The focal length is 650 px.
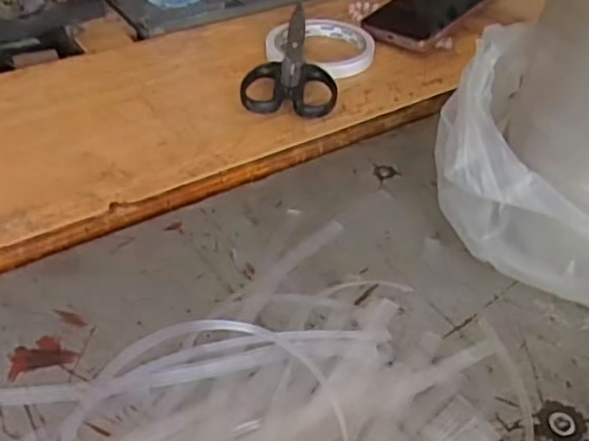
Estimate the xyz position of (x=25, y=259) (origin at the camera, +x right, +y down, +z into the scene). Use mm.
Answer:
(-163, 24, 394)

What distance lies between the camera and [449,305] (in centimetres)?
37.1

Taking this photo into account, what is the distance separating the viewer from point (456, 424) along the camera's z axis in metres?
0.31

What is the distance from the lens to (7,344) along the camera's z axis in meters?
0.34

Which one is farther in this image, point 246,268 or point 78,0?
point 78,0

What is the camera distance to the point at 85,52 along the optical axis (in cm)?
57.9

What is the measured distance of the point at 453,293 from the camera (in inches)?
14.93

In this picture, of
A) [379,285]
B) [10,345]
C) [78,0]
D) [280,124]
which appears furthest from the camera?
[78,0]

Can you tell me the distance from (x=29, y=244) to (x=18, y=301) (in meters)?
0.04

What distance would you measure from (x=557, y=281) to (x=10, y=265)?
0.32 metres

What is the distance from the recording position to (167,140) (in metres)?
0.47

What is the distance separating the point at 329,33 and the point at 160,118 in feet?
0.66

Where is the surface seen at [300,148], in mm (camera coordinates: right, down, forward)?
(5, -53, 478)

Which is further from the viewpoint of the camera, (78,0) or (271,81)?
(78,0)

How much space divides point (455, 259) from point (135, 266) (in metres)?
0.20

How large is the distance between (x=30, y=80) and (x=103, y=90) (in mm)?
65

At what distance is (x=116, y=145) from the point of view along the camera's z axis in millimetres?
466

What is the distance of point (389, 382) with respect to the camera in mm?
323

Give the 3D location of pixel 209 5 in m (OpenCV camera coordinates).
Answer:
(-0.085, -0.216, 0.651)

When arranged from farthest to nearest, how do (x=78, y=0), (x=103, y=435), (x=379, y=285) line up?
1. (x=78, y=0)
2. (x=379, y=285)
3. (x=103, y=435)

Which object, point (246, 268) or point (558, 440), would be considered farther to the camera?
point (246, 268)

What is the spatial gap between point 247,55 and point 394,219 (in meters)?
0.24

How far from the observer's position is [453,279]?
0.39 metres
